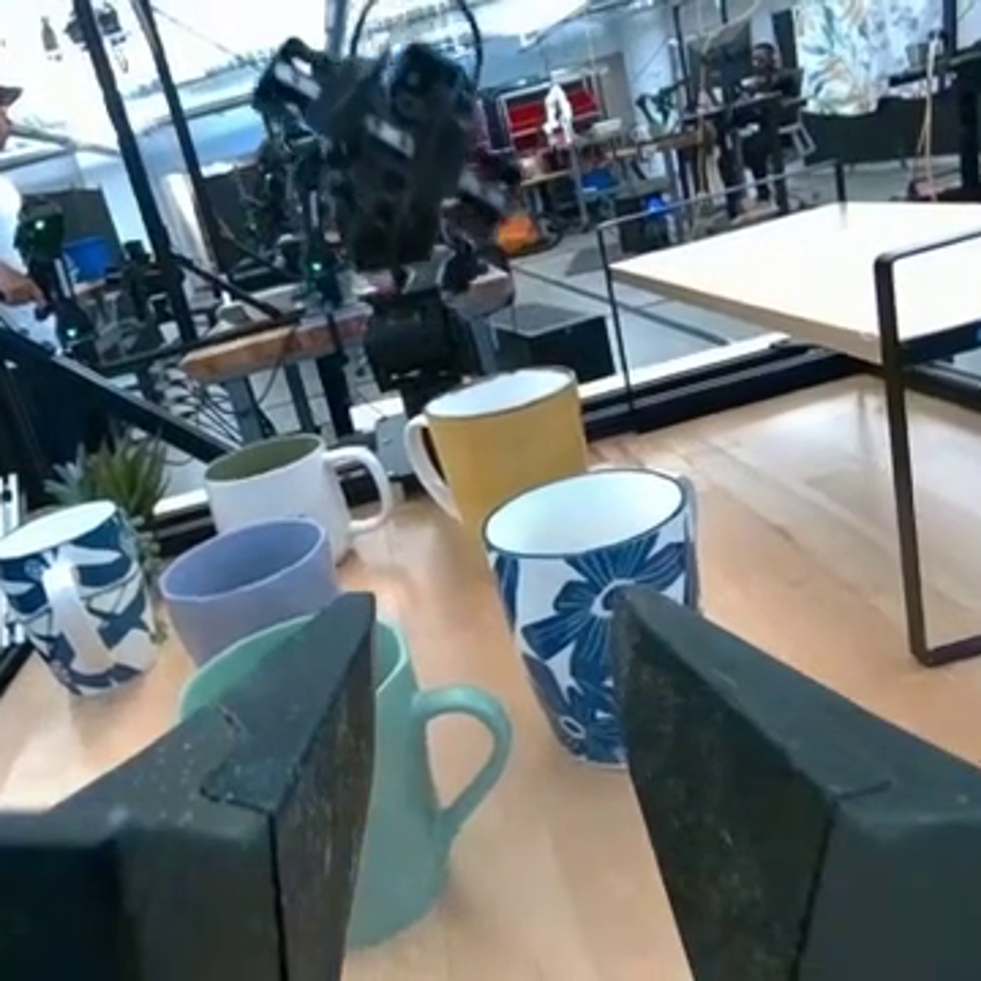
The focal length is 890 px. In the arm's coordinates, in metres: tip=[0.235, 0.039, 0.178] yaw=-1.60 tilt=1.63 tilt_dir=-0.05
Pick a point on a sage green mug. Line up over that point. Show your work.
Sage green mug: at (415, 827)
Where the gripper would land: below the picture
Error right in the picture ≈ -0.048 m
Error up in the picture ≈ 0.169 m
Picture right, in the arm's axes = (cos(yaw), sin(yaw)) = (cos(-1.60), sin(-1.60)) = (-0.029, -1.000)
Picture up, in the arm's axes = (-sin(yaw), cos(yaw)) = (1.000, -0.029)
Move = error right · picture right + error up · picture up = -0.048 · (-0.029, -1.000) + 0.169 · (1.000, -0.029) = (0.170, 0.043) m
Target = tip + move = (0.235, 0.039) + (0.170, 0.043) = (0.405, 0.082) m
Length of the move = √(0.170² + 0.043²) = 0.175 m
Lined up already (within 0.02 m)? 0.175 ≥ 0.02, so no
